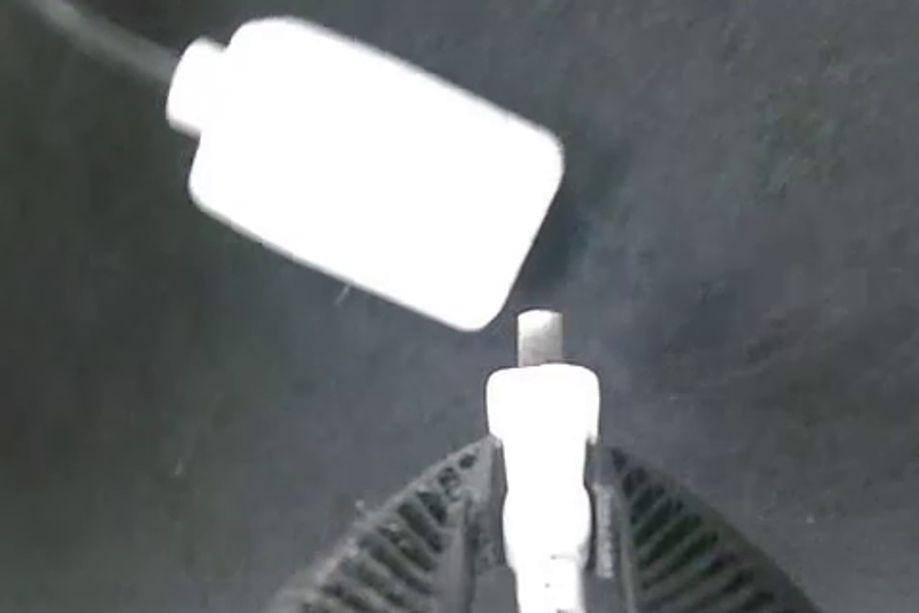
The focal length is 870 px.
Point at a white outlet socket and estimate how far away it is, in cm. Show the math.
Pixel: (370, 176)
Edge pixels: (54, 29), (532, 242)
Span in pixels = √((532 - 54)² + (242 - 29)²) = 523 px
Actual span ≈ 8.3 cm
Distance = focal length · actual span / span in pixels = 870 · 8.3 / 523 = 13.8 cm
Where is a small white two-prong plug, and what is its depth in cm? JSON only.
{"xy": [544, 409], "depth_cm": 12.6}
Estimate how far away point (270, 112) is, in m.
0.125
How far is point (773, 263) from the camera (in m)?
0.151
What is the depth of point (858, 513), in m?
0.168
